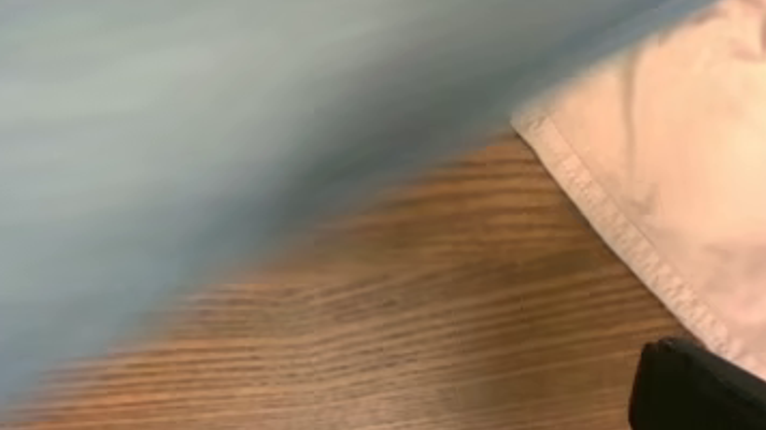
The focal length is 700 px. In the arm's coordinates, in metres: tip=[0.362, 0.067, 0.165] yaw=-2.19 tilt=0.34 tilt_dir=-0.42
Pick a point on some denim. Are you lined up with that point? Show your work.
Denim: pixel (1, 112)
Going straight down, the gripper lands at: (342, 168)
Offset right in the image ≈ -0.137 m
Offset up in the image ≈ 0.019 m
Image right, in the arm's axes = (cos(yaw), sin(yaw)) = (cos(-2.19), sin(-2.19)) = (-0.580, -0.814)
Image up, in the arm's axes = (-sin(yaw), cos(yaw)) = (0.814, -0.580)
Move = offset right × image right + offset up × image up = -0.137 × (-0.580, -0.814) + 0.019 × (0.814, -0.580) = (0.095, 0.100) m
Goal = tip + move = (0.362, 0.067) + (0.095, 0.100) = (0.457, 0.167) m
Distance to move = √(0.095² + 0.100²) = 0.138 m
Lined up (within 0.02 m)? 0.138 ≥ 0.02, so no
